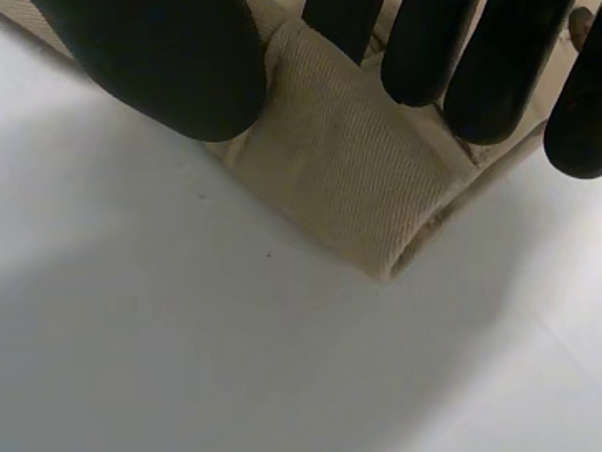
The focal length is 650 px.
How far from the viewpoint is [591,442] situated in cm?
24.0

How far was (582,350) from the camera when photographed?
25.7cm

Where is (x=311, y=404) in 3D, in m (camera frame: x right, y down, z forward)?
(0.004, 0.058, 0.223)

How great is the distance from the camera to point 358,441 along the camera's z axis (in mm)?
221

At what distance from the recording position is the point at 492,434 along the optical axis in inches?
9.16

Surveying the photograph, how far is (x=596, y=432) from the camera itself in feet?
0.796

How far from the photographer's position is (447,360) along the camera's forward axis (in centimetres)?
24.1

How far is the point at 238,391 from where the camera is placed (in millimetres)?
218

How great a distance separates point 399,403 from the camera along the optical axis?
230 millimetres

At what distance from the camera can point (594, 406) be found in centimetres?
24.7
